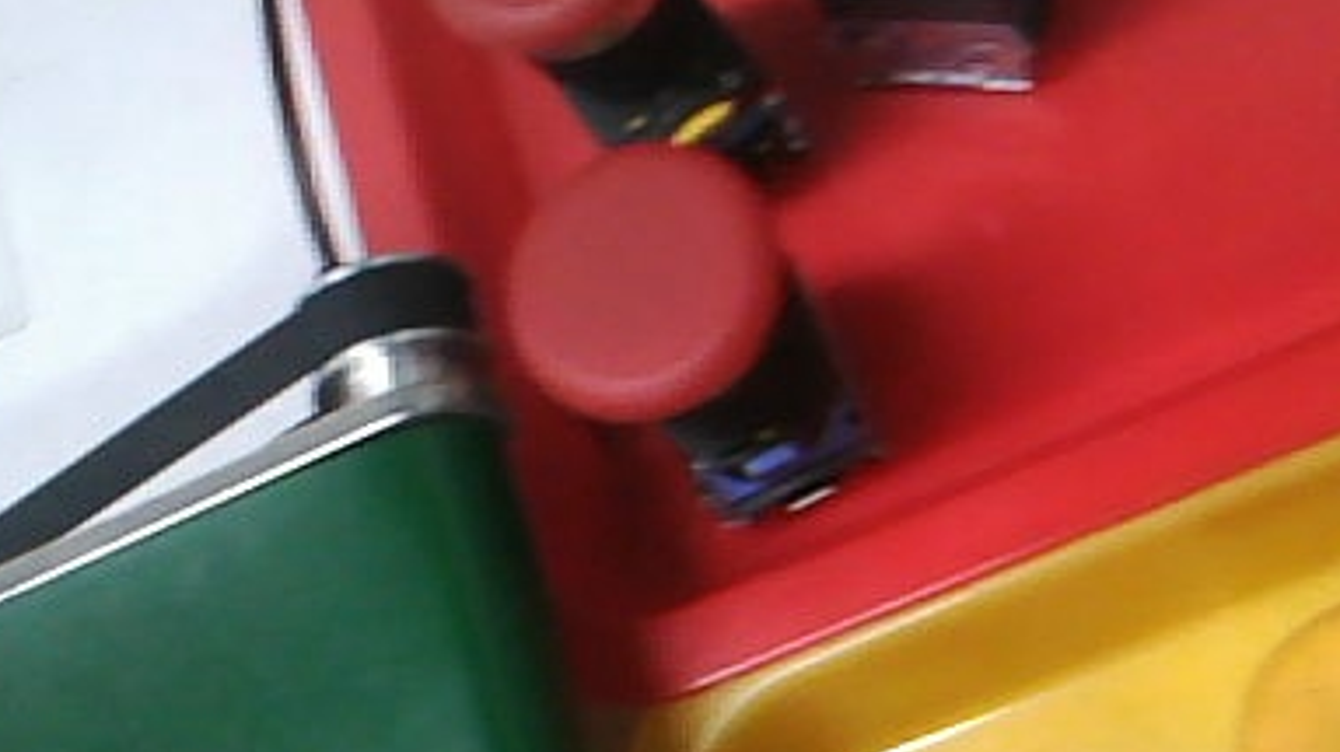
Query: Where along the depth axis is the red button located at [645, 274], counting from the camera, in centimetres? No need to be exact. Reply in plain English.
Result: The depth at the red button located at [645, 274] is 23 centimeters.
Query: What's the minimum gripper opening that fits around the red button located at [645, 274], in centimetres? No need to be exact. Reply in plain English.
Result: In reality, the red button located at [645, 274] is 4 centimeters wide.
